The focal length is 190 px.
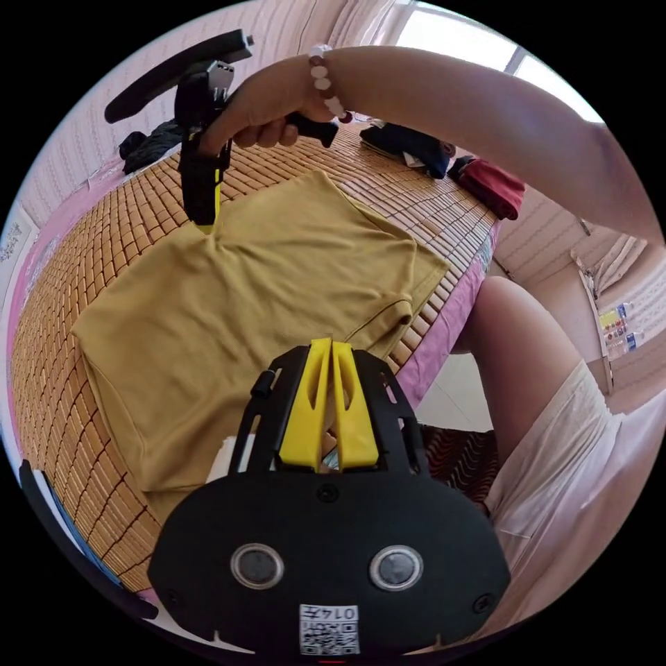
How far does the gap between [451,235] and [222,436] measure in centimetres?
47.9

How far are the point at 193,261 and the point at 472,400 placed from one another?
1.227 metres

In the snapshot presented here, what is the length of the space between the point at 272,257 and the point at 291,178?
0.219m

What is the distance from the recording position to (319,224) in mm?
247

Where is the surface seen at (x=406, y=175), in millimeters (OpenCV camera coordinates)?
(190, -438, 391)

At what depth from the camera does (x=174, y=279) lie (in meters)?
0.177

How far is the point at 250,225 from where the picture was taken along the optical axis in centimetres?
22.4

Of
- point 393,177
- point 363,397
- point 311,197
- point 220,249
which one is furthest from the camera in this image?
point 393,177

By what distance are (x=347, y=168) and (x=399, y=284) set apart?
33.9cm

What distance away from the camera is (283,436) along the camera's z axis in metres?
0.066

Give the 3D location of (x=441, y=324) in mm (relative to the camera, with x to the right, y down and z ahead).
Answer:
(142, -21, 240)

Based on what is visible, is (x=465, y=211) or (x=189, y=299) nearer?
(x=189, y=299)

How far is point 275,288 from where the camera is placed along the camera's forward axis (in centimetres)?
20.0

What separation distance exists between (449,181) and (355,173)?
412mm

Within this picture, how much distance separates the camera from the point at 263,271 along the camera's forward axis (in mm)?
204

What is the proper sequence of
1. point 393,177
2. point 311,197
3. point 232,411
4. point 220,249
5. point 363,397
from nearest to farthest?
point 363,397
point 232,411
point 220,249
point 311,197
point 393,177

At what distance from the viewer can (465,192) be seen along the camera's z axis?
0.473 m

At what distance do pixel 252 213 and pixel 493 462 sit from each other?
522mm

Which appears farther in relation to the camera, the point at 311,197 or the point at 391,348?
the point at 311,197

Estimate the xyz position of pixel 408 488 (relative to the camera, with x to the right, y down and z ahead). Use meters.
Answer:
(0.022, 0.044, 0.046)

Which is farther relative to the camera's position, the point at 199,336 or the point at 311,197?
the point at 311,197

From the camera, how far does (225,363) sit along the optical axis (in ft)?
0.539

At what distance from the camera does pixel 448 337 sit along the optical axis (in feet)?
0.823
